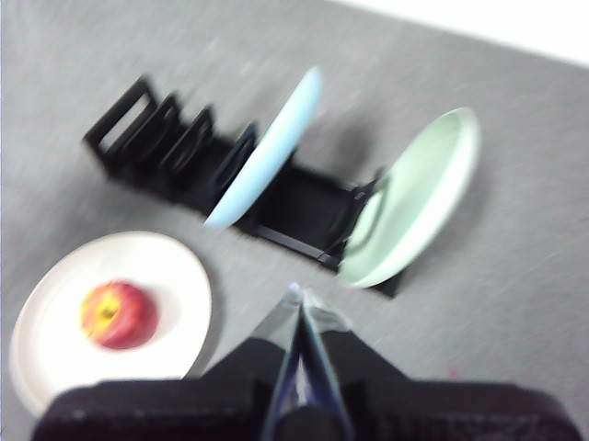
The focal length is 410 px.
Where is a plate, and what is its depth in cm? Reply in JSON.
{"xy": [175, 285], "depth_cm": 47.7}
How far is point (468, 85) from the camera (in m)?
0.64
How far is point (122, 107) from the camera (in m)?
0.53
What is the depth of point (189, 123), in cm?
59.2
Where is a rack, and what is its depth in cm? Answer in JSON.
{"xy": [185, 152], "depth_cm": 50.8}
